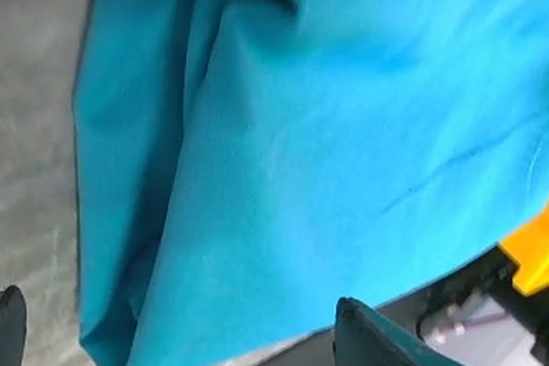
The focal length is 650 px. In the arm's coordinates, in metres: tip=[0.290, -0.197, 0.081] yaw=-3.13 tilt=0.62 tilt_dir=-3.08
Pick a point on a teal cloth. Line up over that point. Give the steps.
Teal cloth: at (345, 40)
Where the gripper would land: (40, 138)
Offset right in the image ≈ 0.071 m
Offset up in the image ≈ 0.029 m
Image right, in the arm's axes = (cos(yaw), sin(yaw)) = (cos(-3.13), sin(-3.13)) = (-1.000, -0.012)
Image up, in the arm's axes = (-sin(yaw), cos(yaw)) = (0.012, -1.000)
Move = offset right × image right + offset up × image up = 0.071 × (-1.000, -0.012) + 0.029 × (0.012, -1.000) = (-0.071, -0.030) m
New position = tip + move = (0.290, -0.197) + (-0.071, -0.030) = (0.219, -0.227) m
Length of the move = √((-0.071)² + (-0.030)²) = 0.077 m
Lined up before moving (within 0.02 m)? 0.077 ≥ 0.02, so no
